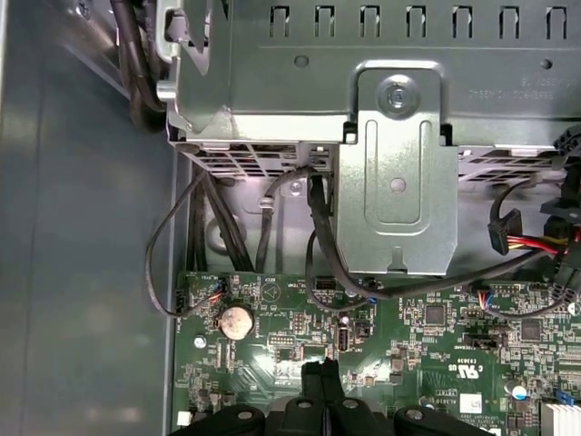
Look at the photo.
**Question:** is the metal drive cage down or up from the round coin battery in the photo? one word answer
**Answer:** up

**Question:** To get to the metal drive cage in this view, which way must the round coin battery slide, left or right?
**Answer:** right

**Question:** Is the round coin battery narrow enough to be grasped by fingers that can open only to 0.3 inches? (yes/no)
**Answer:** no

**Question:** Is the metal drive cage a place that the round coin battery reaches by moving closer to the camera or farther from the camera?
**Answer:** closer

